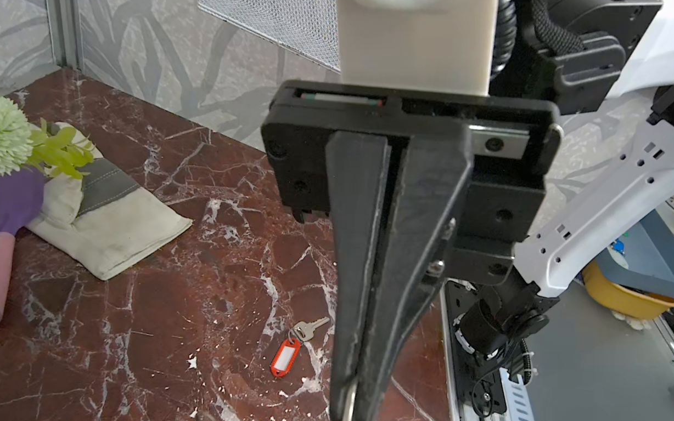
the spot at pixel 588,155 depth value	700 millimetres.
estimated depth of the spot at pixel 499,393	478 millimetres.
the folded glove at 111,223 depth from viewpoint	459 millimetres.
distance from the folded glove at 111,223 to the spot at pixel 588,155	796 millimetres.
